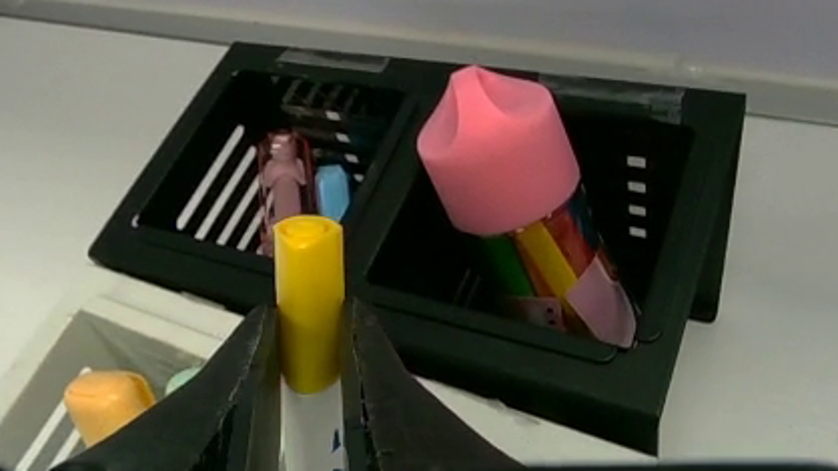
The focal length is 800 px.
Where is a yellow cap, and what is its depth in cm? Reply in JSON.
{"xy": [309, 307], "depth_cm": 13.5}
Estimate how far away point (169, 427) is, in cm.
8.9
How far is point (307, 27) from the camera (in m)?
0.55
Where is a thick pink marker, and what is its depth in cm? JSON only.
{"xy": [498, 147], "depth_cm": 21.7}
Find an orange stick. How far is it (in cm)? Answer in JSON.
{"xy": [107, 397], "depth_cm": 21.3}
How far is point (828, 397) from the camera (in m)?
0.29
